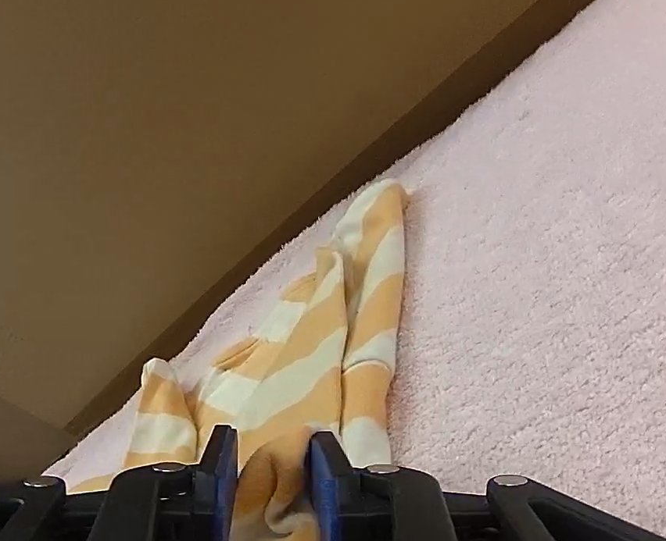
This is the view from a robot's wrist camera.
[INFO] range to the surface at (178, 304): 44.9 cm
[INFO] the surface at (489, 218)/the surface at (640, 222) farther from lens: The surface at (489, 218)
[INFO] the surface at (621, 316) camera depth: 15.4 cm
[INFO] farther object (the surface at (23, 360) | the surface at (429, 488)): The surface at (23, 360)
[INFO] the surface at (10, 406) depth: 52.7 cm
[INFO] range the surface at (621, 316) to the surface at (10, 406): 57.5 cm
